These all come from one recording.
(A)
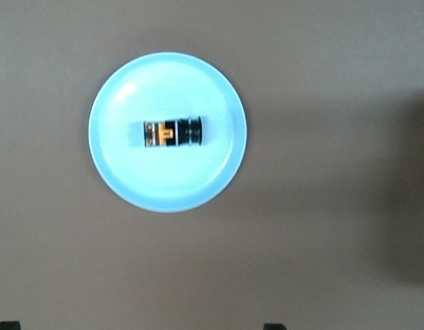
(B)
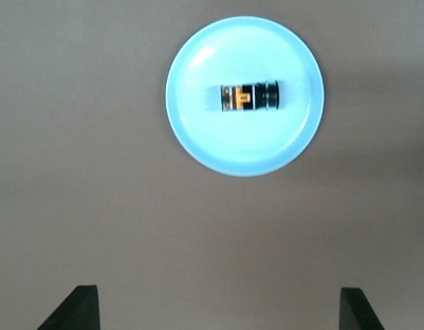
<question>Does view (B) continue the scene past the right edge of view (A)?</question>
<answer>No.</answer>
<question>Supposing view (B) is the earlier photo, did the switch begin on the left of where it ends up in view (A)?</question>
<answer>No.</answer>
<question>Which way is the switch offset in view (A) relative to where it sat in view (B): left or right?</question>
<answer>Left.</answer>
